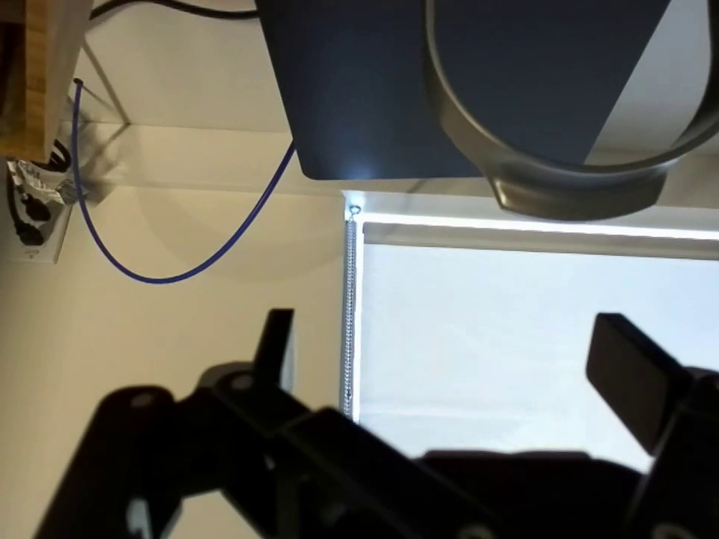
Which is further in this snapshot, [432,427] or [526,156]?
[432,427]

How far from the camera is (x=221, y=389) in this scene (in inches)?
4.39

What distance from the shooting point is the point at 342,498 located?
8.1 cm

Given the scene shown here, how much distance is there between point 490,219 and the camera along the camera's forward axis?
90.9 cm

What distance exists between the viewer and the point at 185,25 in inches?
26.05

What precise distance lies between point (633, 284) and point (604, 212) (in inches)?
32.20

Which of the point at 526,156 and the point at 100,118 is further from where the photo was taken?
the point at 100,118

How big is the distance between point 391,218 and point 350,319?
0.672 ft

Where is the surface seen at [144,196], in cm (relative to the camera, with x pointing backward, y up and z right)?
(-81.4, 11.0, -32.3)

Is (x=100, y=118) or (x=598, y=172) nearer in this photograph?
(x=598, y=172)

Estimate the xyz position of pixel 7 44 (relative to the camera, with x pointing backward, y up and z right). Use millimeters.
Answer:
(-235, 98, -154)

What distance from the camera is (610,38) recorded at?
0.29 metres

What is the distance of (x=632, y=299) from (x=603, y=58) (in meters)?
0.73

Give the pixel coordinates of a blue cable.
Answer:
[154,281]

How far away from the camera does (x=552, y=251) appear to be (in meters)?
0.95

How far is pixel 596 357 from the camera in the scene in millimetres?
158

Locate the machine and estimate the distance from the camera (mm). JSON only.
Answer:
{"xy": [371, 98], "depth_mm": 332}

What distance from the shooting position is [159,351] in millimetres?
743

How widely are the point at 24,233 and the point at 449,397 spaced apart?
65.9cm
